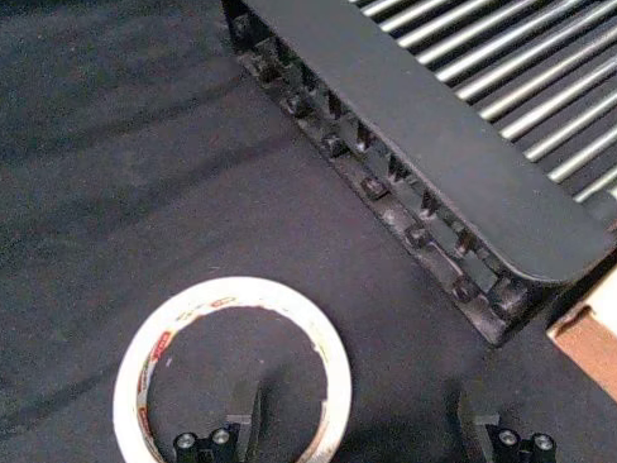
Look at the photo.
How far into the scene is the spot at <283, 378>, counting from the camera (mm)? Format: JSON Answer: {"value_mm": 207}
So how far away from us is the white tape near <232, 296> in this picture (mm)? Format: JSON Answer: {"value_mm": 221}
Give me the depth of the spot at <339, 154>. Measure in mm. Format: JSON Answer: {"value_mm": 254}
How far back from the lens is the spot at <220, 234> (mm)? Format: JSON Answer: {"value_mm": 244}
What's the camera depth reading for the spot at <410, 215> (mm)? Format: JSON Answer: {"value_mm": 231}
